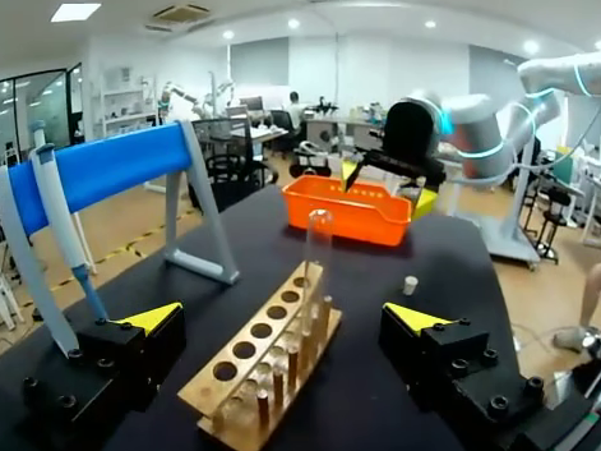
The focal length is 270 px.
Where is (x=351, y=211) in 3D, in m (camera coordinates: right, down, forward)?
(0.108, -0.029, 0.568)

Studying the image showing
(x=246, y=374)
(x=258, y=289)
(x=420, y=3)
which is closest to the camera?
(x=246, y=374)

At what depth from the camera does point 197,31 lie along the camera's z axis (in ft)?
11.994

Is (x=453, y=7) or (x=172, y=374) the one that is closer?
(x=172, y=374)

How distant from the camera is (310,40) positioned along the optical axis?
4.502 m

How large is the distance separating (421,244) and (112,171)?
0.604 metres

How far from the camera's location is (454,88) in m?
3.909

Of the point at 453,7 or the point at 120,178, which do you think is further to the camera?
the point at 453,7

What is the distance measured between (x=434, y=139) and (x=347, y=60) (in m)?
5.106

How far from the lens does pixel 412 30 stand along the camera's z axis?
3.518m

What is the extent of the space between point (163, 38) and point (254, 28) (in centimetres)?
178.6

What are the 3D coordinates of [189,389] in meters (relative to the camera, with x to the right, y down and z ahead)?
(-0.090, 0.140, 0.185)

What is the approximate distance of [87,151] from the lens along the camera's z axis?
0.723 ft

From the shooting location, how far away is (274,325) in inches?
10.35

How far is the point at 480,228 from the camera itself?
2.154 meters

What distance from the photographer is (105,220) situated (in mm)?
2296

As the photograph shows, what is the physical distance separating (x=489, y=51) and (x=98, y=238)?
253.36 inches
